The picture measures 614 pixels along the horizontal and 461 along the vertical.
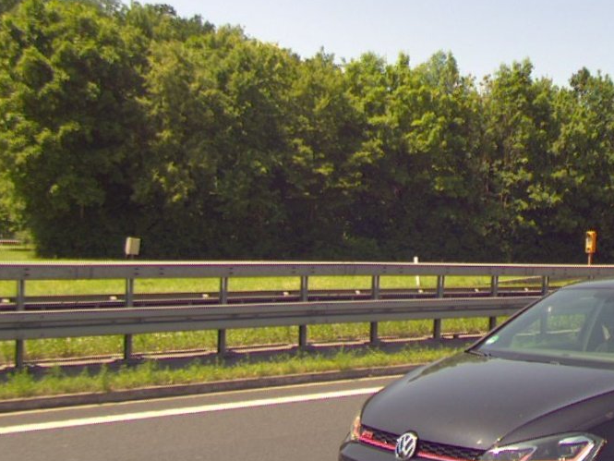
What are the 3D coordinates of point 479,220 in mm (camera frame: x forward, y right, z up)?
(52496, 10036, 567)

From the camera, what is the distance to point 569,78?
58.5 metres

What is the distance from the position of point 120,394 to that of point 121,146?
36412 mm

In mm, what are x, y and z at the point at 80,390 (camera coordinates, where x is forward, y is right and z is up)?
(10337, -2467, -1693)

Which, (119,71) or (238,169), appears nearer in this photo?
(238,169)

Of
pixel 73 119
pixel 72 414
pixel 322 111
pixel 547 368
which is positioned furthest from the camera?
pixel 322 111

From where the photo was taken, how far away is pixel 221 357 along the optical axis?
1228 centimetres

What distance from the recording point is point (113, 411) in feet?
30.8

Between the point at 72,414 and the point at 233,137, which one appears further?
the point at 233,137

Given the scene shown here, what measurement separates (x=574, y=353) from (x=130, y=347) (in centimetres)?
812

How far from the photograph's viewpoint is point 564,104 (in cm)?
5444

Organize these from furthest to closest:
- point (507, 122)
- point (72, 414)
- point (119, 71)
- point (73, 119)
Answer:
point (507, 122)
point (119, 71)
point (73, 119)
point (72, 414)

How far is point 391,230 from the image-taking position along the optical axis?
5265cm

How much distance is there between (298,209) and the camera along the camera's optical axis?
49967mm

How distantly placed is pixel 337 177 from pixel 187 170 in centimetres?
904

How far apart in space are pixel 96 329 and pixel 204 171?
114ft

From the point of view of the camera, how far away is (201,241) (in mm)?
48354

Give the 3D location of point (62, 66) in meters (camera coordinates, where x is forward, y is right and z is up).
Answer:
(44.53, -11.35, 7.35)

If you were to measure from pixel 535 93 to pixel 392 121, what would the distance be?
1027cm

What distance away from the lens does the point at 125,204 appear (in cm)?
4924

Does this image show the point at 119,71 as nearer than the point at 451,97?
Yes

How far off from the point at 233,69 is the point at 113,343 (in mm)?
37129

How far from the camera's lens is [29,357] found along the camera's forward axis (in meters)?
11.5
